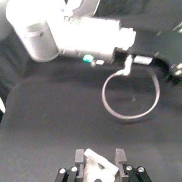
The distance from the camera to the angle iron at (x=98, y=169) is 7.0 inches.
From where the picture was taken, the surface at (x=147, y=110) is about 11.6 inches away.
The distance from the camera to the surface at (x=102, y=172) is 7.0 inches.
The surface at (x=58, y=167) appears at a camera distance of 9.0 inches.
